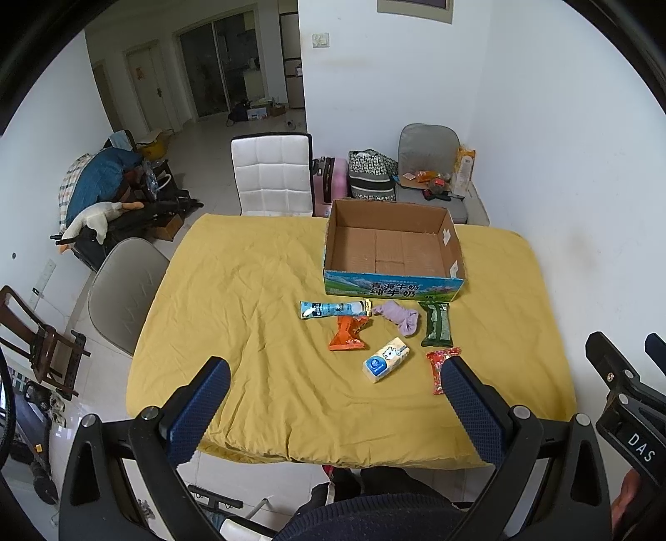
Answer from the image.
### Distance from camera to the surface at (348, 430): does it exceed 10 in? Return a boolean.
True

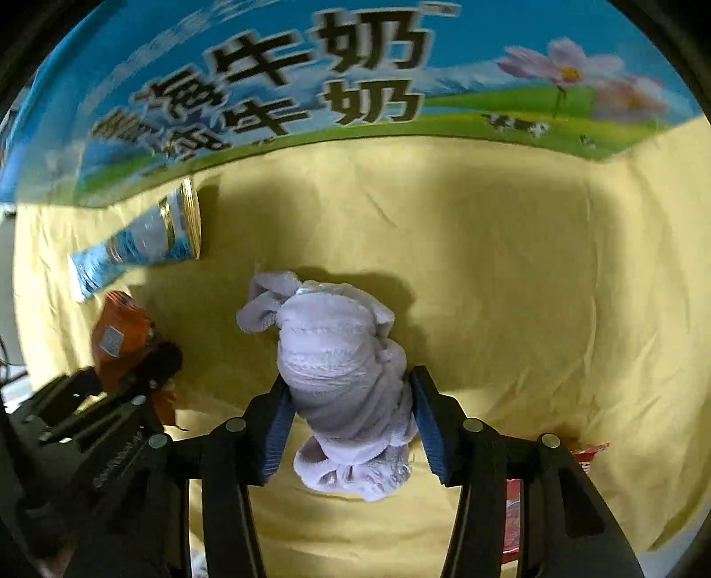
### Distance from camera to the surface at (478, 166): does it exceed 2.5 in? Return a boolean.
True

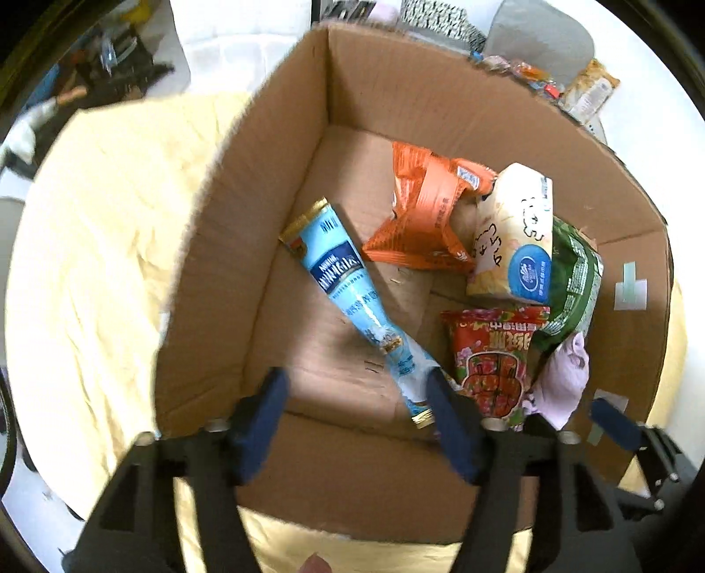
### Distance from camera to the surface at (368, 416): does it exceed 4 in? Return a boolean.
True

